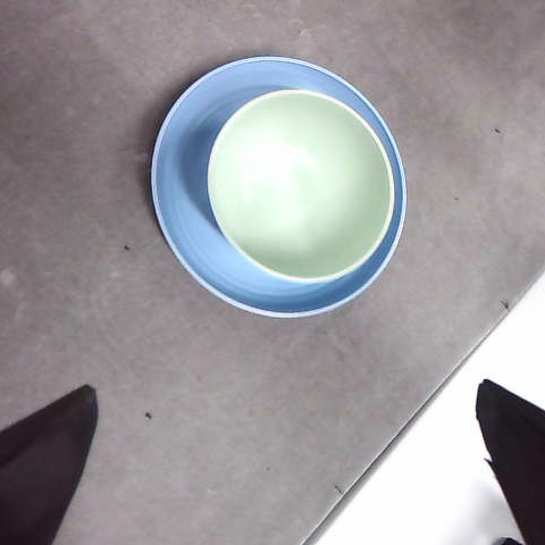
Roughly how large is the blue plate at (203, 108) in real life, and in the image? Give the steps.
Physical size ~ 20.2 cm
Edges: (278, 58), (278, 316)
Size in pixels = 316 - 58 = 258 px
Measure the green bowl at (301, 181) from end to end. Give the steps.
Physical size ~ 13.7 cm
Edges: (232, 116), (371, 255)
Size in pixels = sqrt((371 - 232)**2 + (255 - 116)**2) = 197 px
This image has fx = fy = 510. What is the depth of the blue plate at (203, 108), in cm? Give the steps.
Distance from the camera = focal length * physical size / size in pixels = 510 * 20.2 / 258 = 39.9 cm
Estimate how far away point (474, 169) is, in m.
0.47
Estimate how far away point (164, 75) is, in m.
0.40
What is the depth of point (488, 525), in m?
0.44
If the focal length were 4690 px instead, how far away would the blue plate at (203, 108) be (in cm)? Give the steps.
Distance from the camera = focal length * physical size / size in pixels = 4690 * 20.2 / 258 = 367.2 cm
